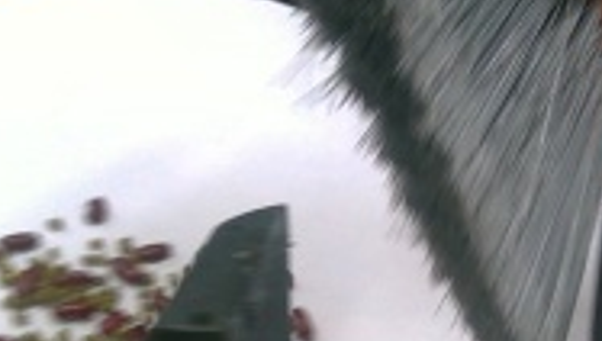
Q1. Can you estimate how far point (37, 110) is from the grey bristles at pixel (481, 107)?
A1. Roughly 34.0cm.

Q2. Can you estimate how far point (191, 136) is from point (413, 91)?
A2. Roughly 31.7cm.

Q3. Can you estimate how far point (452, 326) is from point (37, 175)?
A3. Roughly 20.5cm.

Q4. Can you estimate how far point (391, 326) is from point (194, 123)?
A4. Roughly 18.4cm.

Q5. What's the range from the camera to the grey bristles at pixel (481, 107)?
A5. Roughly 10.0cm.

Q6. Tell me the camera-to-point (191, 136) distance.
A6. Roughly 39.7cm.

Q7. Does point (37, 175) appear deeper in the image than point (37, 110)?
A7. No.

